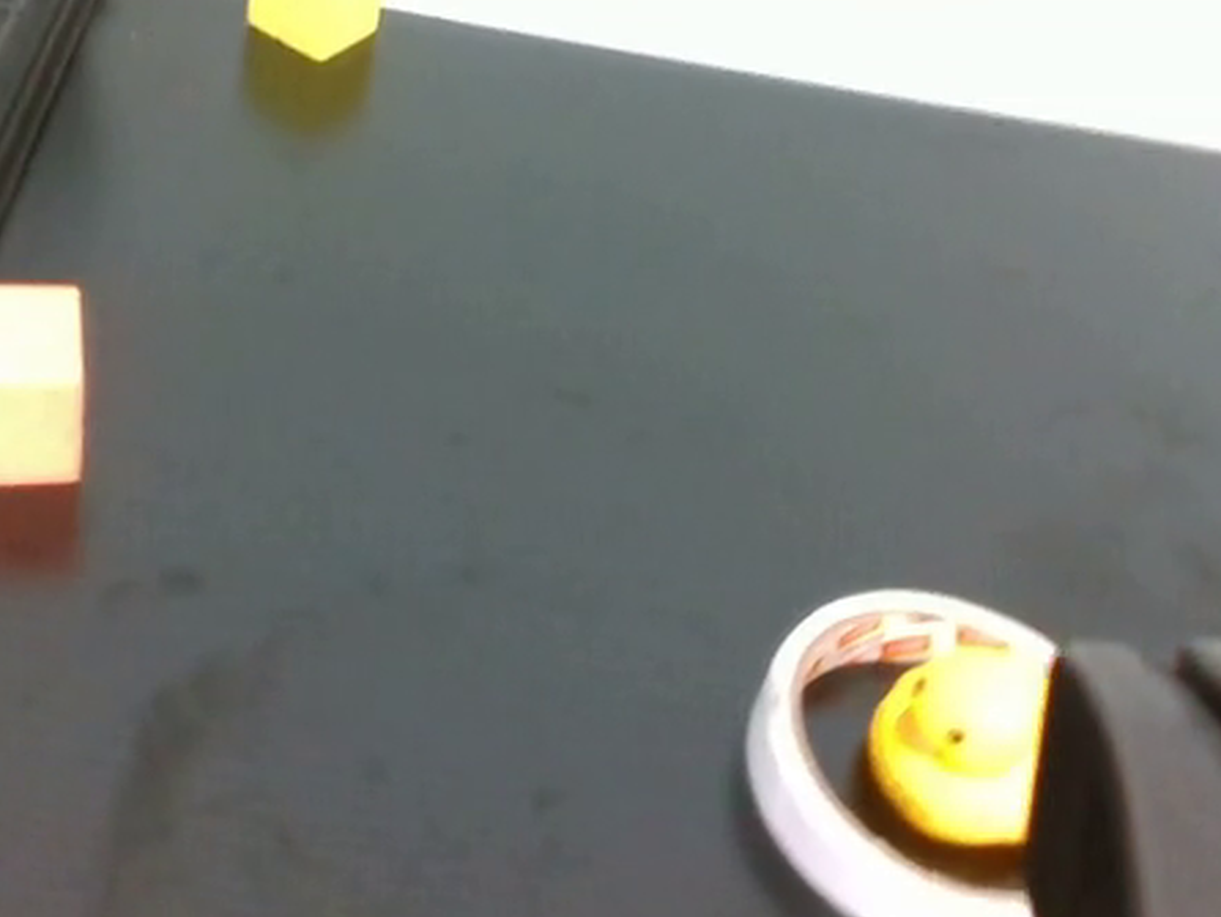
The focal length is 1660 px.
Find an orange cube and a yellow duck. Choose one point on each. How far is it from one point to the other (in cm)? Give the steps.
Orange cube: at (4, 340), depth: about 41.0 cm
Yellow duck: at (959, 721), depth: about 38.0 cm
Gap across the image: about 24.2 cm
Depth gap = 41.0 - 38.0 = 3.0 cm
Distance = sqrt(gap across the image^2 + depth gap^2) = sqrt(24.2^2 + 3.0^2) = 24.4 cm
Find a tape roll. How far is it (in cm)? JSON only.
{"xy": [855, 871], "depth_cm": 36.5}
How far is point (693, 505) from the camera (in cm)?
46.7
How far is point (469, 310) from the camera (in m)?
0.51
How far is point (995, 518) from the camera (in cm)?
48.6
